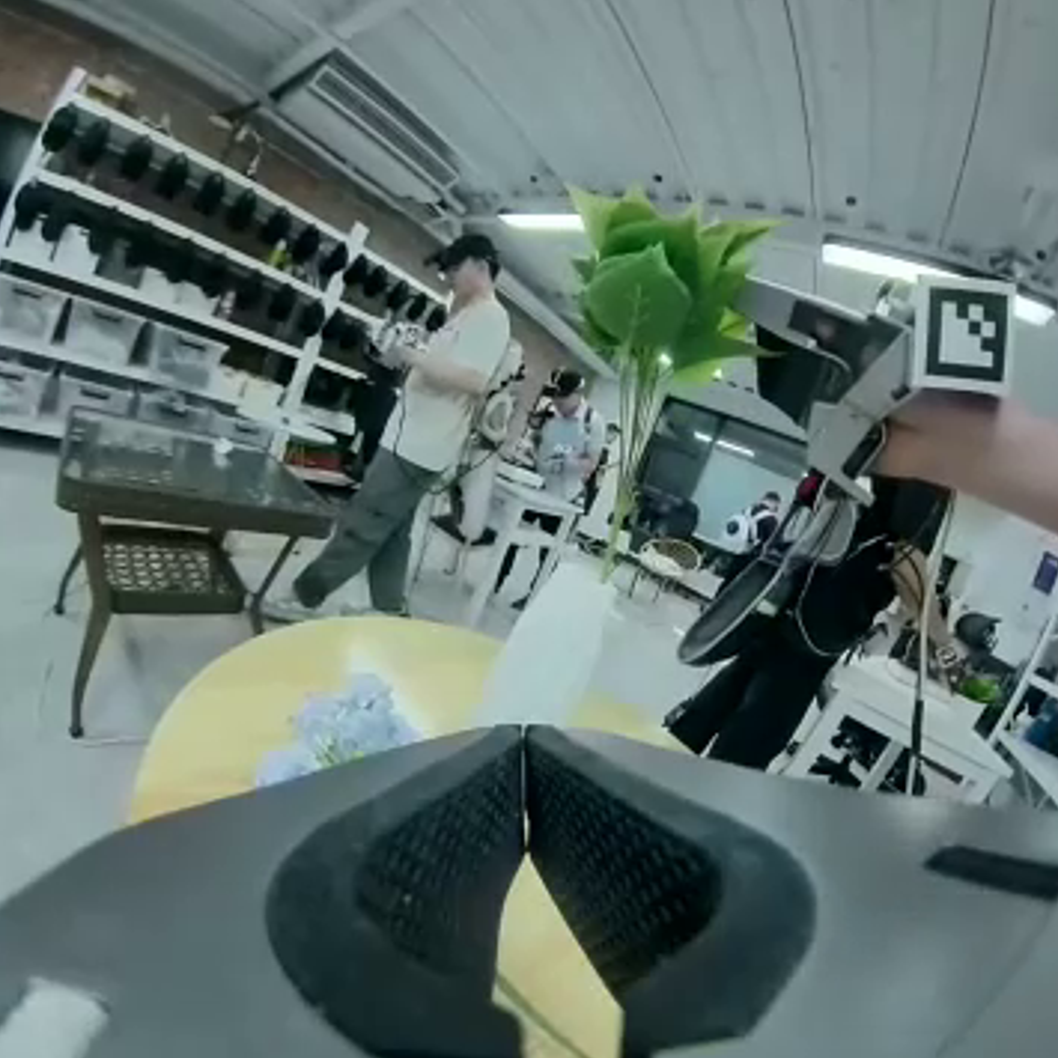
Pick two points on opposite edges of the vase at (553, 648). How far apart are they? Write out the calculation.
Actual size: about 6.6 cm
Edges: (511, 630), (593, 665)
Apparent size = sqrt((593 - 511)^2 + (665 - 630)^2) = 89 px
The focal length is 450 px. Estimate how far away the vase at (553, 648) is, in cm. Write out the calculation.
Distance from the camera = focal length * actual size / apparent size = 450 * 6.6 / 89 = 33.4 cm
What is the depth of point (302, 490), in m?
1.194
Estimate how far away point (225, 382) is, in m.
2.534
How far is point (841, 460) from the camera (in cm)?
26.3
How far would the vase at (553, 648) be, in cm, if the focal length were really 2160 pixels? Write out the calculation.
Distance from the camera = focal length * actual size / apparent size = 2160 * 6.6 / 89 = 160.2 cm
